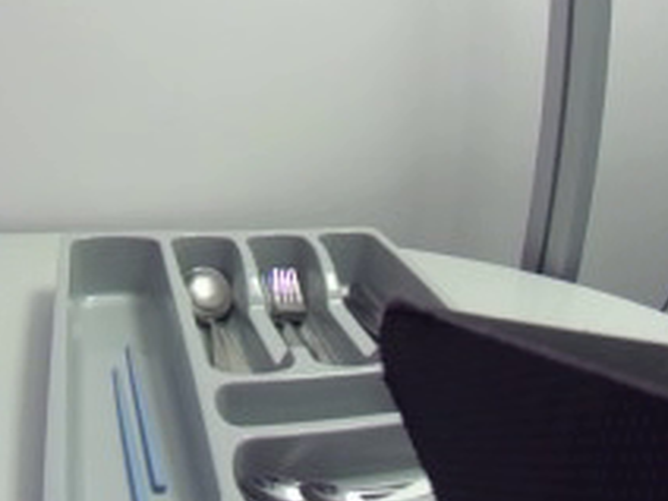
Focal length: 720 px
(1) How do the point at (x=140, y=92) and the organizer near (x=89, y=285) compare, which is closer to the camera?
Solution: organizer near (x=89, y=285)
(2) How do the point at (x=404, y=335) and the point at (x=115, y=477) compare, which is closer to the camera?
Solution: point at (x=404, y=335)
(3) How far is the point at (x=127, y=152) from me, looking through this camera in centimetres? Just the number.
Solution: 78
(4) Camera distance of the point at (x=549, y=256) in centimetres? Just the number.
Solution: 77
